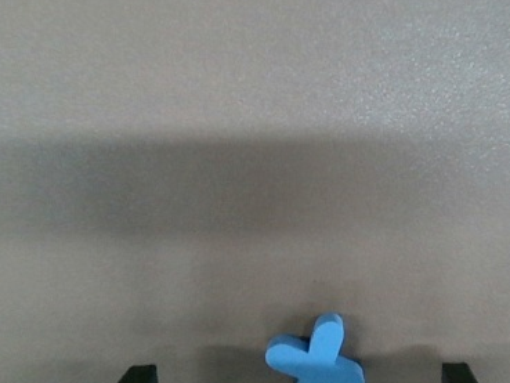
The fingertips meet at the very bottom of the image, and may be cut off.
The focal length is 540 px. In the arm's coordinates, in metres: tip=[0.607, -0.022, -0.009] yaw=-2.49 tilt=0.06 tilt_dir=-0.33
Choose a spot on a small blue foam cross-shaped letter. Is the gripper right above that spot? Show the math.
Small blue foam cross-shaped letter: pixel (321, 372)
Spot straight below the gripper: (299, 379)
Error right in the image ~ 0.008 m
Error up in the image ~ 0.007 m
Image right, in the arm's axes = (cos(yaw), sin(yaw)) = (cos(-2.49), sin(-2.49)) = (-0.795, -0.606)
Image up, in the arm's axes = (-sin(yaw), cos(yaw)) = (0.606, -0.795)
Move = error right * image right + error up * image up = 0.008 * (-0.795, -0.606) + 0.007 * (0.606, -0.795) = (-0.002, -0.010) m
Target = tip + move = (0.607, -0.022) + (-0.002, -0.010) = (0.605, -0.032) m
Distance to move = sqrt((-0.002)**2 + (-0.010)**2) = 0.010 m
Lined up (within 0.02 m)? 0.010 < 0.02, so yes
